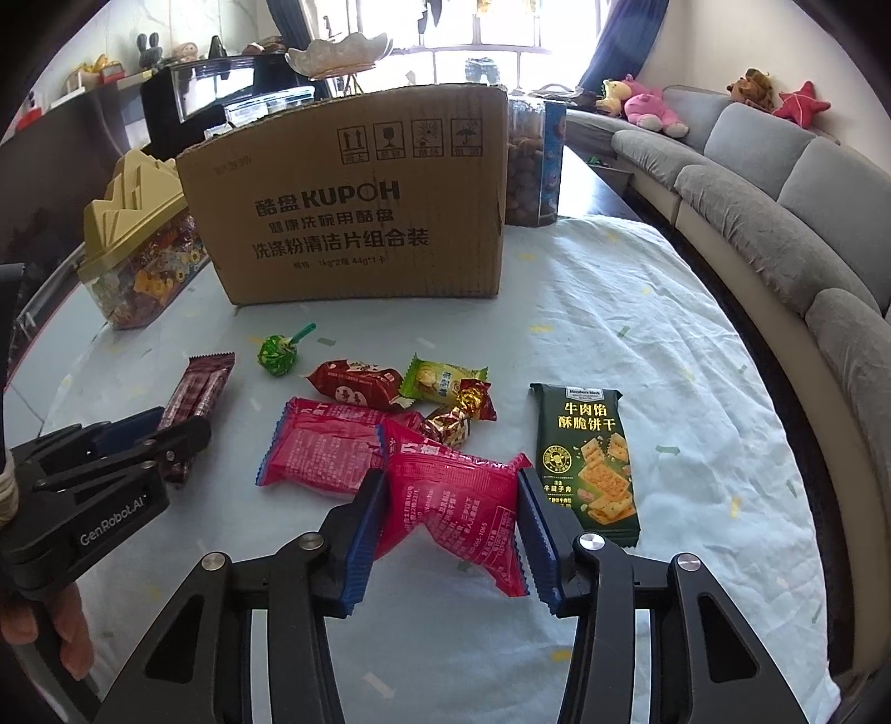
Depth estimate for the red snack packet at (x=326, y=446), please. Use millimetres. Depth: 150 mm.
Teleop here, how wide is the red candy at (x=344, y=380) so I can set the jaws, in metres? It measures about 0.02 m.
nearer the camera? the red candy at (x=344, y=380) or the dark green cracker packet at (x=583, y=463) The dark green cracker packet sits closer.
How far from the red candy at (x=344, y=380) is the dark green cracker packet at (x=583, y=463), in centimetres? Roughly 12 cm.
